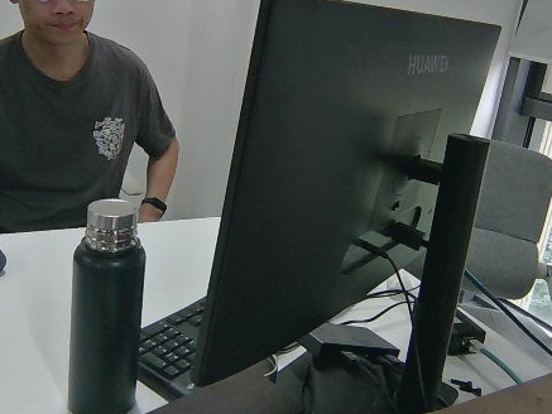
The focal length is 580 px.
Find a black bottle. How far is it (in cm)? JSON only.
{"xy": [109, 258], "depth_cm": 55.7}
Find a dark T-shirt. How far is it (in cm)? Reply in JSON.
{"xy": [44, 144], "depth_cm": 117.6}
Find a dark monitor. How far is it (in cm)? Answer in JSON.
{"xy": [359, 87], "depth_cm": 49.2}
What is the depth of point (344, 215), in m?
0.55
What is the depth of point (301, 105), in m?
0.43
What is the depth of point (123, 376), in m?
0.60
